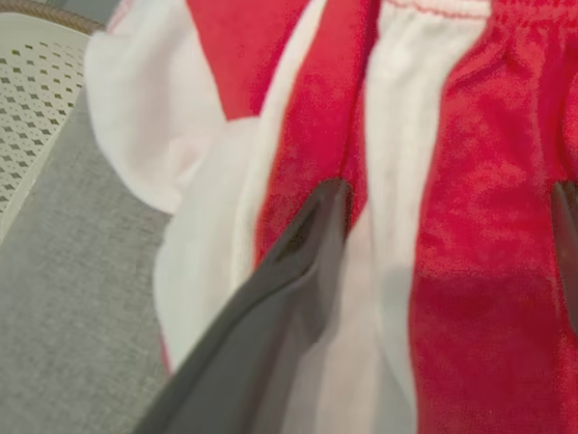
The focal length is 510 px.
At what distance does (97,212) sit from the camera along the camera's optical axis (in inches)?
5.97

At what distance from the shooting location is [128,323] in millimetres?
139

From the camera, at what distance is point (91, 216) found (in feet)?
0.499

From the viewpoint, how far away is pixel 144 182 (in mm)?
127

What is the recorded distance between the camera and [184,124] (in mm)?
124

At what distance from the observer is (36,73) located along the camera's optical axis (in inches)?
22.23

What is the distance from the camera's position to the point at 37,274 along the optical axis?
156 mm

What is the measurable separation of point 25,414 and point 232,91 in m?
0.095

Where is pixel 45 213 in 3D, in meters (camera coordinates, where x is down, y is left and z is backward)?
(-0.002, 0.065, -0.161)

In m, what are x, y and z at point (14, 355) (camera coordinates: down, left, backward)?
(0.035, 0.068, -0.153)

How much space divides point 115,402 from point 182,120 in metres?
0.067

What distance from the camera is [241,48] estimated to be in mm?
117

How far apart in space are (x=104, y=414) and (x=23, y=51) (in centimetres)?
49.6

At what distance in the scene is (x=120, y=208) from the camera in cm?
14.8

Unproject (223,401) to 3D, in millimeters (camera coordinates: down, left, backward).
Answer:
(22, 7, -68)
